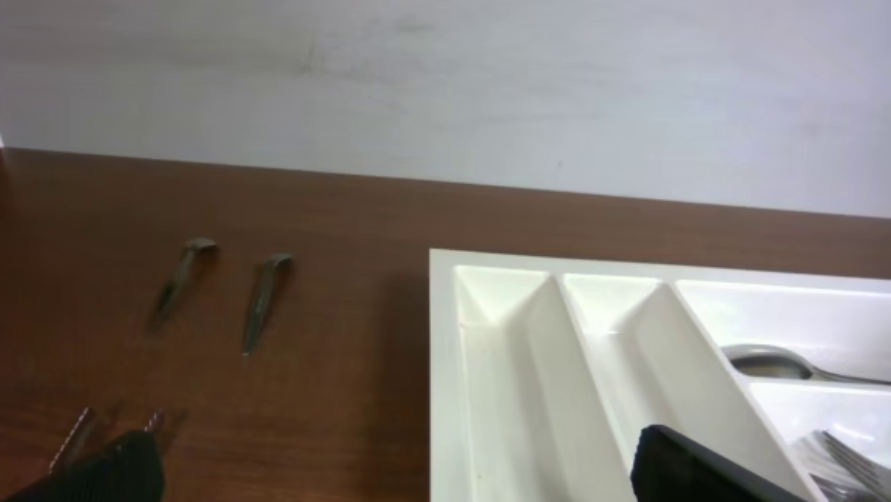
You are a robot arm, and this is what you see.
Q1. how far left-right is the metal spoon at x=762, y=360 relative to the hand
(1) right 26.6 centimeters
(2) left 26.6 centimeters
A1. 1

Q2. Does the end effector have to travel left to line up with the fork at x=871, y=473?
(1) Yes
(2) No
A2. 2

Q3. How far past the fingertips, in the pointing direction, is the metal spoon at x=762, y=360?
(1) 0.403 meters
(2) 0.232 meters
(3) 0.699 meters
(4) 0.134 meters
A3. 2

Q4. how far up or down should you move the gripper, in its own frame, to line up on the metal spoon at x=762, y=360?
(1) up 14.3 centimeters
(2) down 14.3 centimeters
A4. 2

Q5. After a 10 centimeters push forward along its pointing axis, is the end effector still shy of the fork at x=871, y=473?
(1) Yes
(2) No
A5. 1

